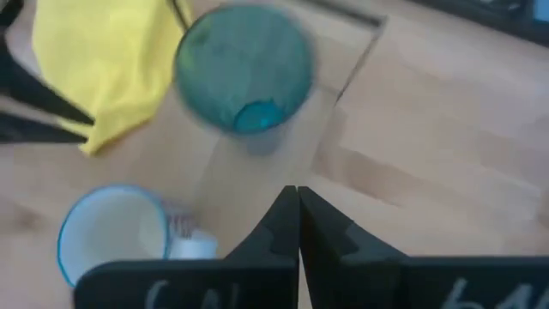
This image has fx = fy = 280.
[INFO] the surface at 129,16 range from camera: 15 inches.
[INFO] the surface at 531,15 → the surface at 91,130 length: 24 inches.
[INFO] the surface at 129,16 → the surface at 395,43 length: 15 inches.
[INFO] dist the surface at 394,63 to the surface at 93,196: 15 inches.
[INFO] lens-to-surface at 93,196 distance: 9 inches.
[INFO] the surface at 531,15 depth from viewpoint: 15 inches.
[INFO] the surface at 91,130 distance from viewpoint: 14 inches.
